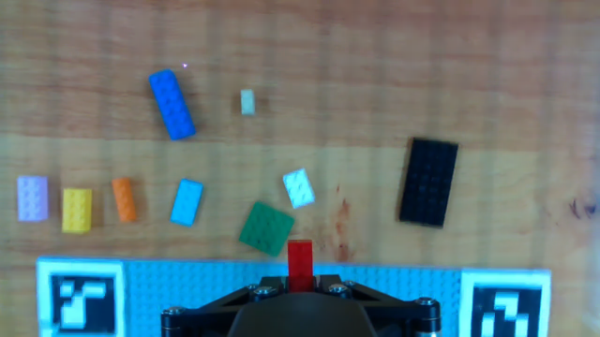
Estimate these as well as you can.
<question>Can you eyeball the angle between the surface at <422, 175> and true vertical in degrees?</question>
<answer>approx. 89°</answer>
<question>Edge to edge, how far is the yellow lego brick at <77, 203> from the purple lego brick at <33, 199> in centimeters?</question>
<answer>approx. 1.5 cm</answer>
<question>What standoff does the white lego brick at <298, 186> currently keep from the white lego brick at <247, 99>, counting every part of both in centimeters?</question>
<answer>approx. 5.0 cm</answer>
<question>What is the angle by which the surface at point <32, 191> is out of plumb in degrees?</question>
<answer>approx. 86°</answer>
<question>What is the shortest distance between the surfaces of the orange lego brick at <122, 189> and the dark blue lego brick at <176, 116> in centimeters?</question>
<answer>approx. 4.4 cm</answer>
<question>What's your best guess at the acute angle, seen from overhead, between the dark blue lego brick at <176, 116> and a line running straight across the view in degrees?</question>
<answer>approx. 71°</answer>
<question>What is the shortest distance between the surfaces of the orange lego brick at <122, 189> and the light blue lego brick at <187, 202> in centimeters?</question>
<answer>approx. 2.7 cm</answer>
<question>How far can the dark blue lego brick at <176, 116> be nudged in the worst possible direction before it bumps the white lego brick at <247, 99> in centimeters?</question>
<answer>approx. 3.6 cm</answer>
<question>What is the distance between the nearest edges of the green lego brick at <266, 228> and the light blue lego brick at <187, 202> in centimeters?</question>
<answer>approx. 3.6 cm</answer>
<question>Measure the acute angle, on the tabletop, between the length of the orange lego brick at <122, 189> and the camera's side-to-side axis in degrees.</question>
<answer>approx. 85°</answer>
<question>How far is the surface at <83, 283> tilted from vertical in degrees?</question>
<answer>approx. 89°</answer>
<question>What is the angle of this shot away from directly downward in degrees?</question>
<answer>approx. 3°</answer>
